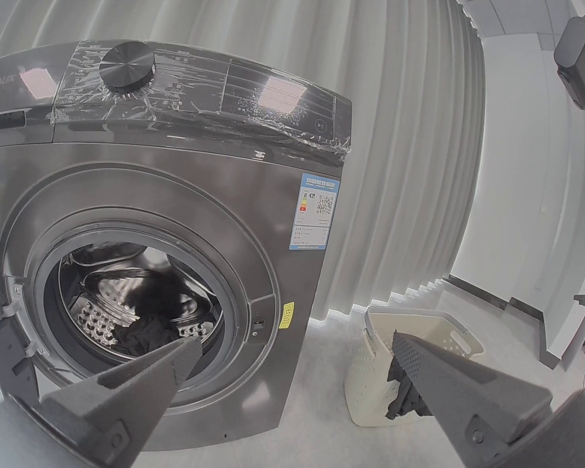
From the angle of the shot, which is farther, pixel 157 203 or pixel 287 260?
pixel 287 260

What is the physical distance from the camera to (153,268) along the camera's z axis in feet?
1.644

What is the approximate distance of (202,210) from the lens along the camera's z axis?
0.233 meters

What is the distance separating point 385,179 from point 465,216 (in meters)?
1.546

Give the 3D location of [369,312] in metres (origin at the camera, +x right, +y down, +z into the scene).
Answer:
(0.242, 0.249, 0.608)

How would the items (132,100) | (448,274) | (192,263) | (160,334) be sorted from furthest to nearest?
(448,274), (160,334), (192,263), (132,100)

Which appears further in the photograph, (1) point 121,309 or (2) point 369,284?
(2) point 369,284

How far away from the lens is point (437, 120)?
3.403 ft

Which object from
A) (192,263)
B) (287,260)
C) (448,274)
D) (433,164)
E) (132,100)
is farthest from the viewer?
(448,274)

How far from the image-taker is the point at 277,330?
0.340 m

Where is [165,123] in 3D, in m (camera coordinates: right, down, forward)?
(-0.131, -0.114, 0.177)

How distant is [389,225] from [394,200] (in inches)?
5.62

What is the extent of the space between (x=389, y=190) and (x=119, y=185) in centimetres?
115.7

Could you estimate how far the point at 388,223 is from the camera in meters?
1.114

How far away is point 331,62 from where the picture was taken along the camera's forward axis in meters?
0.637

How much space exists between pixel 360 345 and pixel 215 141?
0.683 m

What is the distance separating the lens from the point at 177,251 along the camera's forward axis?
9.19 inches

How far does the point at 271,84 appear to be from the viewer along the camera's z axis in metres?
0.216

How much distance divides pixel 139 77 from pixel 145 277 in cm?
54.5

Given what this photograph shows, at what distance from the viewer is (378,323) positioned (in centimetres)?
65.8

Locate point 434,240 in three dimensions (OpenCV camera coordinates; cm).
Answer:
(112.3, 5.3, 144.2)

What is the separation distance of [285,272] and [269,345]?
0.150 meters

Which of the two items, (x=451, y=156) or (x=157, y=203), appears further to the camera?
(x=451, y=156)
